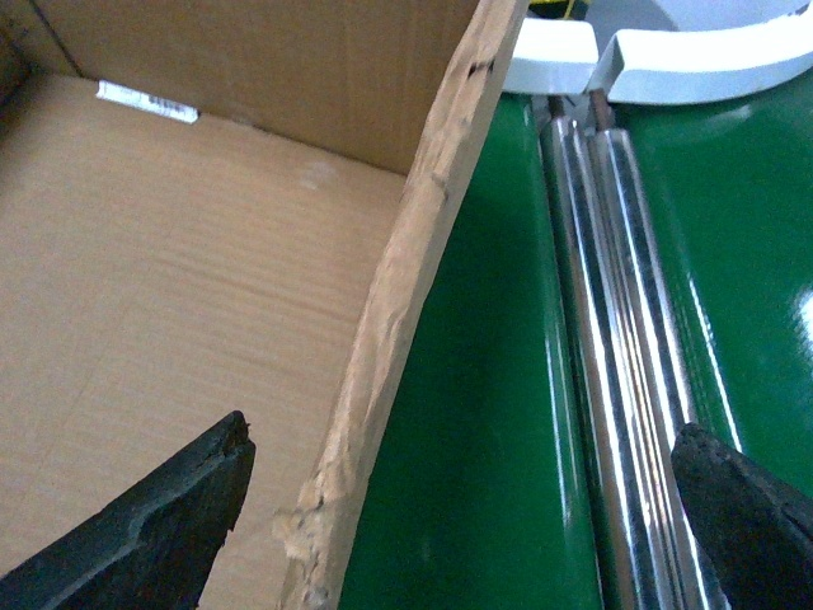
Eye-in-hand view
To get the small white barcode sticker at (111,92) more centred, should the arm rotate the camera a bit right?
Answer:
no
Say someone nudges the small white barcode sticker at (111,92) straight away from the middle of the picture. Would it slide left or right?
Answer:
left
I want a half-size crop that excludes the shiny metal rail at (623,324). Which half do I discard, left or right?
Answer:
right
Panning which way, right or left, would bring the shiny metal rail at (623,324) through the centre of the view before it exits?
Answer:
right
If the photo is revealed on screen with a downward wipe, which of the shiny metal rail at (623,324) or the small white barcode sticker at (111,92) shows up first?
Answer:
the small white barcode sticker
